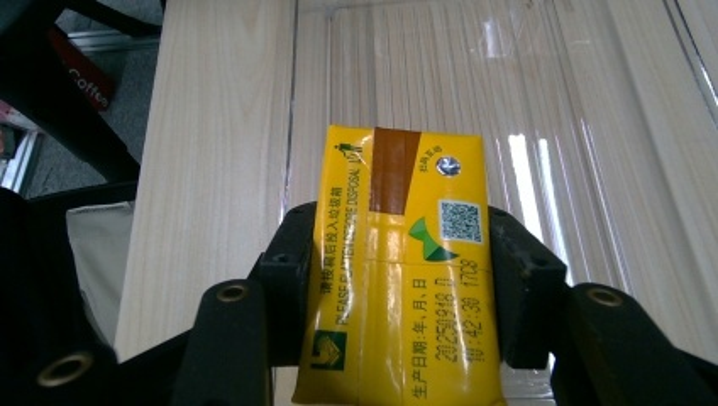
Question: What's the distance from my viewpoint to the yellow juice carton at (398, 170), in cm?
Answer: About 8.8 centimetres.

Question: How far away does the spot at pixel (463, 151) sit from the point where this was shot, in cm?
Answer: About 9.2 centimetres.

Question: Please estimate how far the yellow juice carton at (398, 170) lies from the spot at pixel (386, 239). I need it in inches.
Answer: About 0.7 inches.

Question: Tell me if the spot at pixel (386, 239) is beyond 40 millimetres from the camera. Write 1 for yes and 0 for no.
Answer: 1

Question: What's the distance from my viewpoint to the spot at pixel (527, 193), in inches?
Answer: About 8.0 inches.

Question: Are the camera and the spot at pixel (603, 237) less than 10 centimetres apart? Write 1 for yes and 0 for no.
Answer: 0

